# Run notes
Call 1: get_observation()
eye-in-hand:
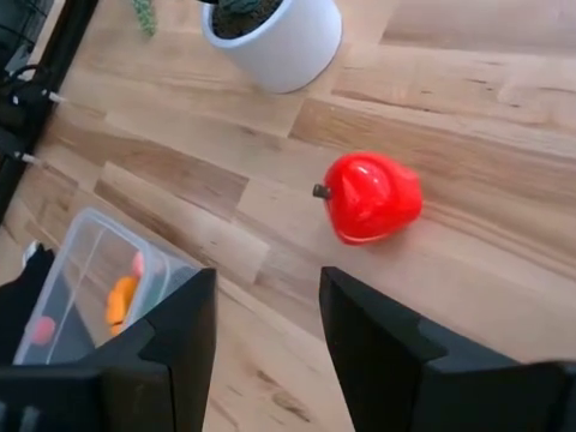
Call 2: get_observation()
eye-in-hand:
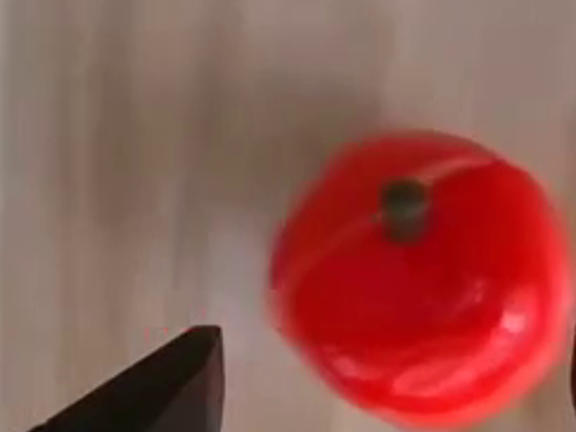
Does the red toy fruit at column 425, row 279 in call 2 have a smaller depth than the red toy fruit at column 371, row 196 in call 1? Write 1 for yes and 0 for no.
1
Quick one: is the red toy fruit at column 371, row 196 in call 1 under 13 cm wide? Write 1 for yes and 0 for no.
1
